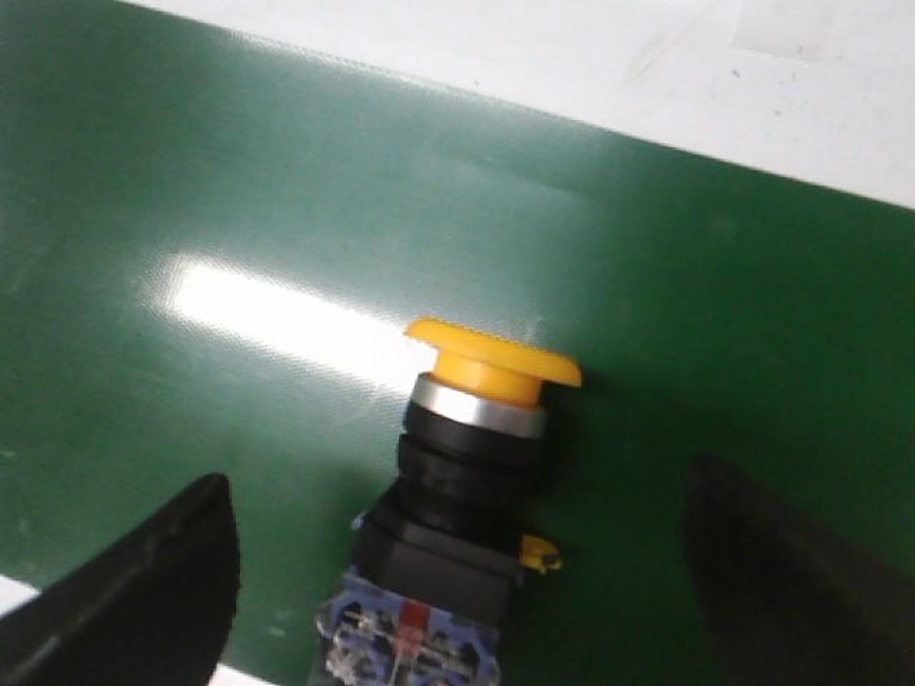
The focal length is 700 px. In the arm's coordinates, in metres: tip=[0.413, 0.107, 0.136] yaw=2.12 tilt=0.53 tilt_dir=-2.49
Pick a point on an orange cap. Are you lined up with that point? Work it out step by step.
Orange cap: pixel (493, 359)
Going straight down, the gripper lands at: (477, 507)
Offset right in the picture ≈ 0.005 m
Offset up in the picture ≈ 0.029 m
Picture right, in the arm's axes = (cos(yaw), sin(yaw)) = (cos(2.12), sin(2.12)) = (-0.522, 0.853)
Picture up, in the arm's axes = (-sin(yaw), cos(yaw)) = (-0.853, -0.522)
Move = offset right · picture right + offset up · picture up = 0.005 · (-0.522, 0.853) + 0.029 · (-0.853, -0.522) = (-0.027, -0.011) m
New position = tip + move = (0.413, 0.107) + (-0.027, -0.011) = (0.386, 0.096) m
Length of the move = √((-0.027)² + (-0.011)²) = 0.029 m
Lined up (within 0.02 m)? 0.029 ≥ 0.02, so no
